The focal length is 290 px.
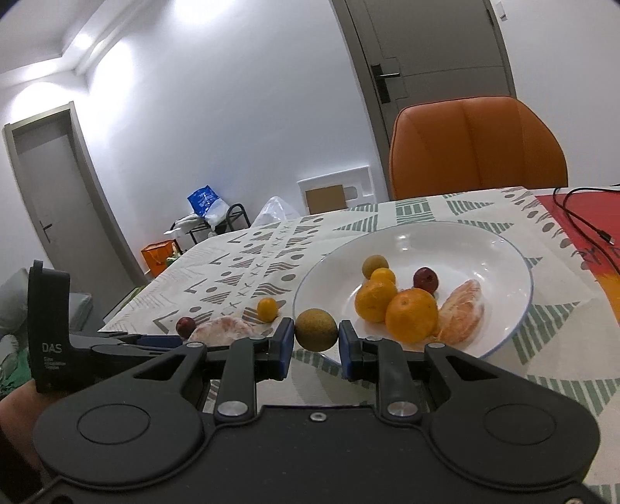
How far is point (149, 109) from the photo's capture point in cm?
179.7

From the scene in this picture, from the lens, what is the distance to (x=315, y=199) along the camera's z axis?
178.7cm

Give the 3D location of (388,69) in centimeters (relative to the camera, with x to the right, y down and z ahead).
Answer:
(38.5, -102.7, 131.7)

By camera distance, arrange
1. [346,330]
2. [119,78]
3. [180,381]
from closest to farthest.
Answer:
[180,381] → [346,330] → [119,78]

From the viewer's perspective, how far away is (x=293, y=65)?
1438mm

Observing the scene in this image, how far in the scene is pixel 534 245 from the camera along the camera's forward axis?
258 millimetres

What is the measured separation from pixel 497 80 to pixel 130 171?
2879mm

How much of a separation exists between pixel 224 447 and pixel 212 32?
214.8 centimetres

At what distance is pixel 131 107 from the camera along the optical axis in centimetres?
181.3

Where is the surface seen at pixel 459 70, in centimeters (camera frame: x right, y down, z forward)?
(77.1, -101.3, 119.9)

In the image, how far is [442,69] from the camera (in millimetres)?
1230

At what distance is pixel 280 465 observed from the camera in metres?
0.041

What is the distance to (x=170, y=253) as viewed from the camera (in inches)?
88.89

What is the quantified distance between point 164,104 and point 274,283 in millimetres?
2142

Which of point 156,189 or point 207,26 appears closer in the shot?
point 207,26

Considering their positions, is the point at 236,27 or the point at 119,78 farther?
the point at 119,78

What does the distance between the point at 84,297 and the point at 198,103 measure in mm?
1460

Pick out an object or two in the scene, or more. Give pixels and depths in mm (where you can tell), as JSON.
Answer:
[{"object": "dark red fruit", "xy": [425, 279], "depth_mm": 248}, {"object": "red mat", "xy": [588, 210]}, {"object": "round brownish-green fruit", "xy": [316, 330], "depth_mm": 127}, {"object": "black cable", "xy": [604, 236]}, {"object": "white bowl", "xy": [503, 248], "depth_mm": 227}]
